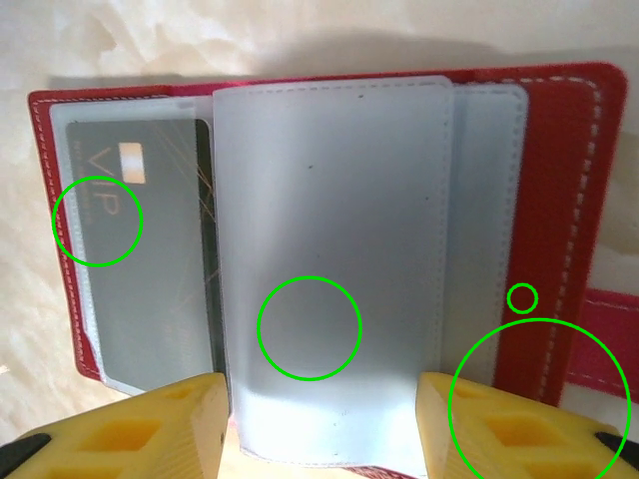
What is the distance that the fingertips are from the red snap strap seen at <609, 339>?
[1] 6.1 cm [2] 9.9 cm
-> 1
